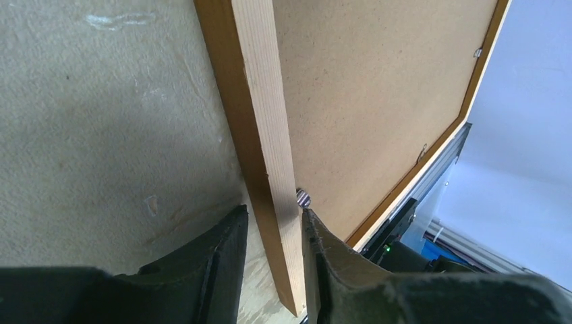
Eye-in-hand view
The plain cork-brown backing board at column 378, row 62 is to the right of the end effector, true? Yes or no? Yes.
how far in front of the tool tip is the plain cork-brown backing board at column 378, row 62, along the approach 0.079 metres.
